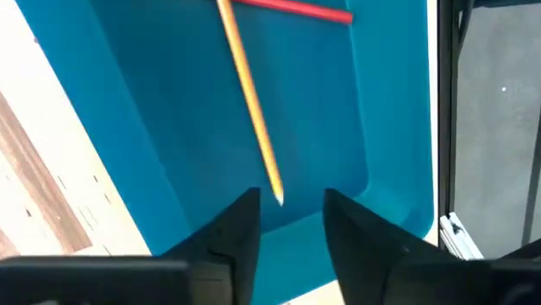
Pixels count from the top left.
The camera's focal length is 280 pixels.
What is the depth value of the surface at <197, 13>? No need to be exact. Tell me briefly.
I'd say 7 inches.
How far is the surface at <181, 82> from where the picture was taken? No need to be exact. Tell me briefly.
It's roughly 8 inches from the lens.
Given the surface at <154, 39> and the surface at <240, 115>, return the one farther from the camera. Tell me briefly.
The surface at <240, 115> is farther.
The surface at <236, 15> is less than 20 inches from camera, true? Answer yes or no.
yes
